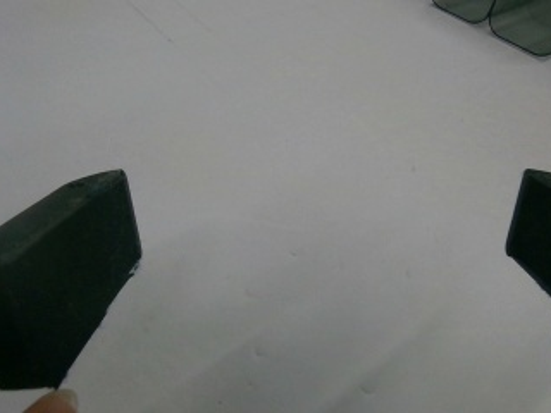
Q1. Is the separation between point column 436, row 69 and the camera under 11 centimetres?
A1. no

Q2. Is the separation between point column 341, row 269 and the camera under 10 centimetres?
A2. no

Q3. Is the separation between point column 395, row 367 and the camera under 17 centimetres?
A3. yes

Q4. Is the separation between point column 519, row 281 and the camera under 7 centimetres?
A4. no

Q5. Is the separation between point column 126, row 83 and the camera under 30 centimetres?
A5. yes

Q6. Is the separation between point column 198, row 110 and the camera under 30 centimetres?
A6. yes

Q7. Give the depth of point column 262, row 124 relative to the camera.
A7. 20.0 centimetres

